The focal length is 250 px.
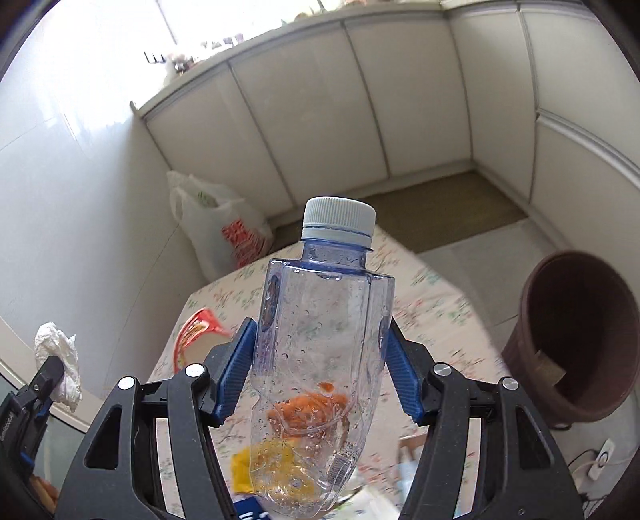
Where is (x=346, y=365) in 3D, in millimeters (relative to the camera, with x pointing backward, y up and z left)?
(-93, -42, -10)

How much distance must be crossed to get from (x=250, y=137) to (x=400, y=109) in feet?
1.792

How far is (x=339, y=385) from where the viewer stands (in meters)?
0.092

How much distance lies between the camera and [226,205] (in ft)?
2.522

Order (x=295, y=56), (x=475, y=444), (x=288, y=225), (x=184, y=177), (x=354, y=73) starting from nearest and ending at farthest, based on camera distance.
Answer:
1. (x=475, y=444)
2. (x=295, y=56)
3. (x=354, y=73)
4. (x=184, y=177)
5. (x=288, y=225)

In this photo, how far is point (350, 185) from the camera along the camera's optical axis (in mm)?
948

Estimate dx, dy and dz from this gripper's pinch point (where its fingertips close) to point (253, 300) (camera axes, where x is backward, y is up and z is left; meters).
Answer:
(-0.314, -0.036, 0.126)

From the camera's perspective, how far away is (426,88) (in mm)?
667

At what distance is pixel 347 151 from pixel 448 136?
1.396ft

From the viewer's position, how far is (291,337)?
93 mm

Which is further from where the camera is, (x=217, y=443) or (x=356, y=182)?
(x=356, y=182)

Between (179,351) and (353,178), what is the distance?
33.11 inches

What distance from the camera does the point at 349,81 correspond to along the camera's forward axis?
2.171 ft

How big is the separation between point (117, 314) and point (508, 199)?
1332 millimetres

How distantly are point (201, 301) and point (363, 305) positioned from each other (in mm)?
496

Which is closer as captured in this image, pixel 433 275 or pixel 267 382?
pixel 267 382

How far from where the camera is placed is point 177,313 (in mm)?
694

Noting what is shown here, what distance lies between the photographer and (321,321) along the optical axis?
9.2 cm

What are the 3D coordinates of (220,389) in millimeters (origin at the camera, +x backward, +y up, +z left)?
(-69, -43, 33)

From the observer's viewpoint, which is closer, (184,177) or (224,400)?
(224,400)

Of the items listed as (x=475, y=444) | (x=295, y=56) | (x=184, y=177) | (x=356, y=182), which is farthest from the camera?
(x=356, y=182)

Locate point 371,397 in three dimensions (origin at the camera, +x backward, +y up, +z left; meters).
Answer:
(-0.101, -0.063, -0.024)

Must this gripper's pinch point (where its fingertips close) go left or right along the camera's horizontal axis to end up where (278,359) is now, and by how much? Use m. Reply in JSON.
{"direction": "left", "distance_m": 0.018}

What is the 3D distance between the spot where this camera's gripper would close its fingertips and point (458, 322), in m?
0.241

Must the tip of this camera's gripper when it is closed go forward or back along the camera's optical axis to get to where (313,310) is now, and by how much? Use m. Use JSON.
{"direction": "back", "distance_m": 0.037}

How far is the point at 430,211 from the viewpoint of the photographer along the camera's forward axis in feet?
2.714

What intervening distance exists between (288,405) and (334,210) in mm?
84
